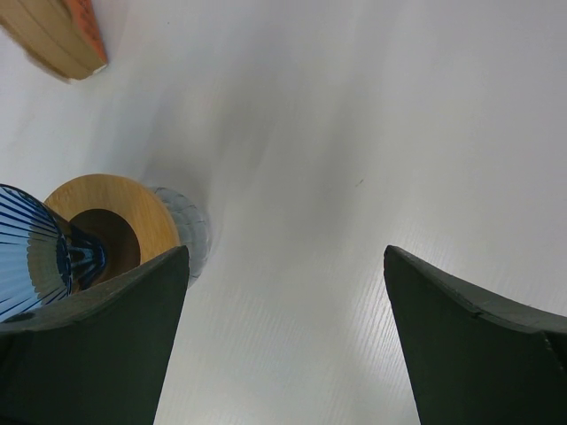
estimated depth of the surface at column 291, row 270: 0.336 m
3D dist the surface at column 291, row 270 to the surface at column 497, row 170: 0.208 m
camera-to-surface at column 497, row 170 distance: 0.306 m
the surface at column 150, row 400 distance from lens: 0.109 m
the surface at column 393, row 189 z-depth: 0.321 m
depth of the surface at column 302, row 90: 0.338 m
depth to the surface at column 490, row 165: 0.307 m
